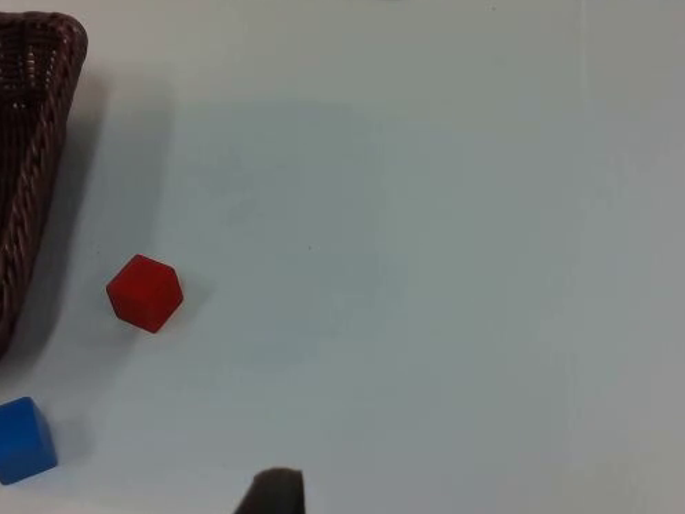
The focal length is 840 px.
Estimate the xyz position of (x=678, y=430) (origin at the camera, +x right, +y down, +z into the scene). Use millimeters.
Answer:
(175, 91, 438)

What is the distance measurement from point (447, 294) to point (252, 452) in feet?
0.504

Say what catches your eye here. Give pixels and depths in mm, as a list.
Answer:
- small blue cube (15, 440): 412 mm
- small red cube (146, 294): 478 mm
- basket (37, 171): 492 mm

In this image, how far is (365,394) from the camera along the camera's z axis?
45.9 cm

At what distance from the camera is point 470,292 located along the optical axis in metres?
0.506

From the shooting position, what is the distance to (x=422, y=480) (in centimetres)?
42.2

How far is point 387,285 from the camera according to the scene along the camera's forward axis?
0.512 meters

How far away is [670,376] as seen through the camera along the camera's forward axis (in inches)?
18.16

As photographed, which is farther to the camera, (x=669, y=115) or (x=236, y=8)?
(x=236, y=8)

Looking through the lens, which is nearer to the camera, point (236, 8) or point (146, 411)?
point (146, 411)

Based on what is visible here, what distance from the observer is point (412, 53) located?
679 mm

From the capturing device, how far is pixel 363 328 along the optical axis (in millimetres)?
490

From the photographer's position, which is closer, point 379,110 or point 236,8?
point 379,110

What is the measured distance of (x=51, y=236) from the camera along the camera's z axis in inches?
21.61

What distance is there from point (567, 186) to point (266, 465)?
0.920 feet

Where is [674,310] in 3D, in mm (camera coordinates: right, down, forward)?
(194, 32, 493)

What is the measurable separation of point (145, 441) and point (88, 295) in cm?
11.5

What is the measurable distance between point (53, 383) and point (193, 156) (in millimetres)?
201
